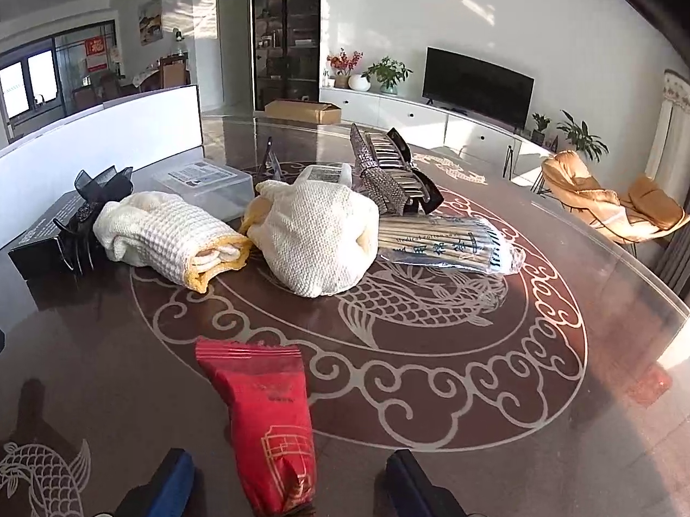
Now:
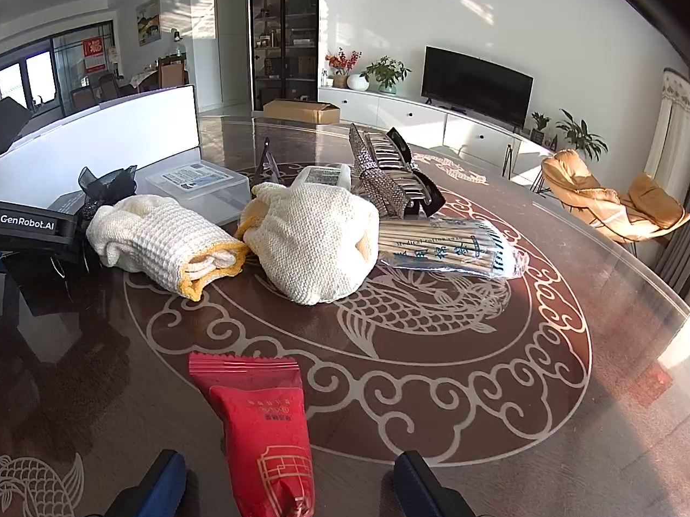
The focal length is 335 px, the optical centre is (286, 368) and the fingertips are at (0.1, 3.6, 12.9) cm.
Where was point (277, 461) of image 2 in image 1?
[280, 439]
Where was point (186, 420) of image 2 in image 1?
[192, 406]
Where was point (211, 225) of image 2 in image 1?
[216, 221]
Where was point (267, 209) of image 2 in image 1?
[270, 206]
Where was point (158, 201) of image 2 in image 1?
[164, 197]
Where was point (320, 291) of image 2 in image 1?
[322, 284]
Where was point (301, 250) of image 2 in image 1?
[304, 244]
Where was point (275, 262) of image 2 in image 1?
[278, 256]
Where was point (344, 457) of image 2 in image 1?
[345, 441]
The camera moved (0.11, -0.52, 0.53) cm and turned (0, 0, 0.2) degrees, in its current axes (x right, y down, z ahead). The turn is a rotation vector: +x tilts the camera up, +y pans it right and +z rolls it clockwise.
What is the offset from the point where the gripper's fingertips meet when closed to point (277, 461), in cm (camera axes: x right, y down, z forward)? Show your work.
Match in image 1: (280, 439)
Lens distortion: small
With the camera's turn undone = (280, 439) rotated by (0, 0, -0.2) degrees = (280, 439)
Shift in y = 439 - 461 = -22 px
Pixels from centre = 439 - 368 = 71 px
Depth = (focal length × move down - pixels from centre × move ahead) / shift = (335 × (-0.52) - 71 × 0.53) / (-22) = (-174.2 - 37.63) / (-22) = -211.83 / (-22) = 9.6 cm
Right of the camera = (x - centre x) × depth / focal length = (277 - 286) × 9.6 / 335 = -0.3 cm
Down from the camera = (y - centre y) × depth / focal length = (461 - 368) × 9.6 / 335 = 2.7 cm
Offset = (right, down, depth) - fingertips = (-0.3, 2.7, 9.6) - (0.1, 3.6, 12.9) = (-0.4, -0.9, -3.3) cm
If I closed now, would that point be between the fingertips? maybe
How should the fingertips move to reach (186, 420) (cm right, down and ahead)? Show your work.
Match in image 1: (192, 406)
Lens distortion: small
With the camera's turn undone = (192, 406) rotated by (0, 0, -0.2) degrees = (192, 406)
Shift in y = 406 - 420 = -14 px
Pixels from centre = 406 - 368 = 38 px
Depth = (focal length × move down - pixels from centre × move ahead) / shift = (335 × (-0.52) - 38 × 0.53) / (-14) = (-174.2 - 20.14) / (-14) = -194.34 / (-14) = 13.9 cm
Right of the camera ≈ -4.3 cm
Down from the camera ≈ 2.2 cm
Offset = (right, down, depth) - fingertips = (-4.3, 2.2, 13.9) - (0.1, 3.6, 12.9) = (-4.4, -1.4, 1.0) cm
If I closed now, would that point be between the fingertips? maybe
